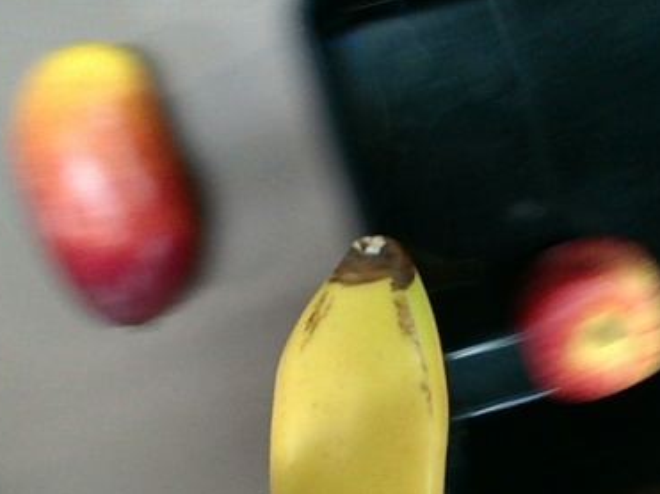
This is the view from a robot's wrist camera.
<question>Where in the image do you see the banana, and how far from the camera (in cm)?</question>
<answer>[358, 473], 12.9cm</answer>
